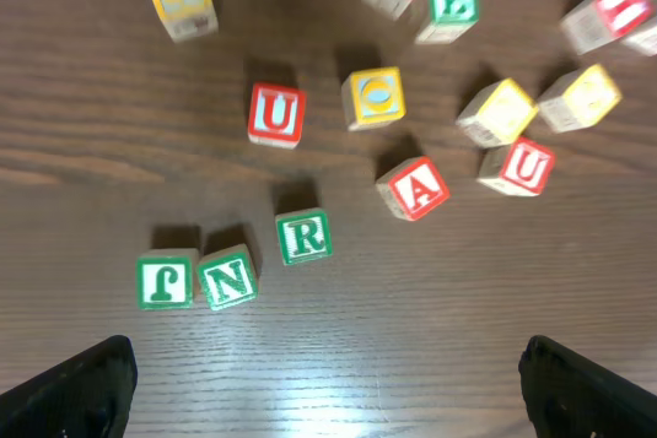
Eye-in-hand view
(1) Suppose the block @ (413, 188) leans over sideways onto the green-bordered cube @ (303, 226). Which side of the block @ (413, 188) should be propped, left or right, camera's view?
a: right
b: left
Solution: b: left
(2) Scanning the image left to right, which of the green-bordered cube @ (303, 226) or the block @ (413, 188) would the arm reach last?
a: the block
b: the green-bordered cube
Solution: a: the block
